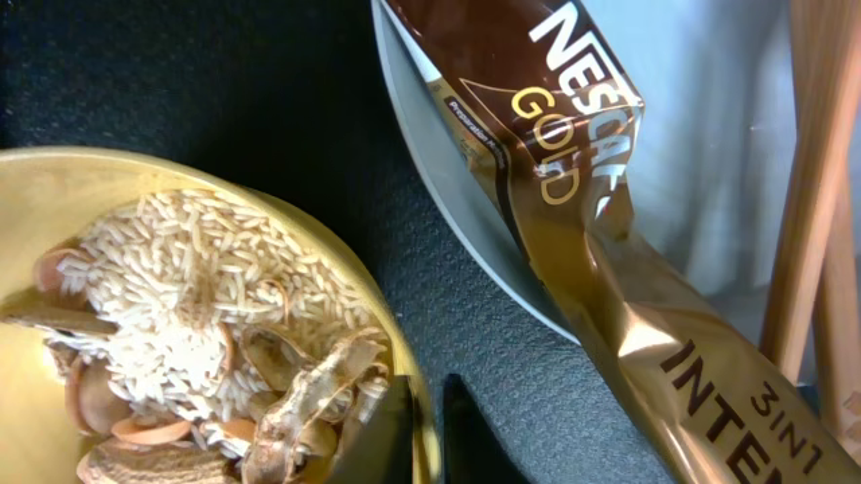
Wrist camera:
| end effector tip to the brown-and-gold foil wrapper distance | 0.066 meters |
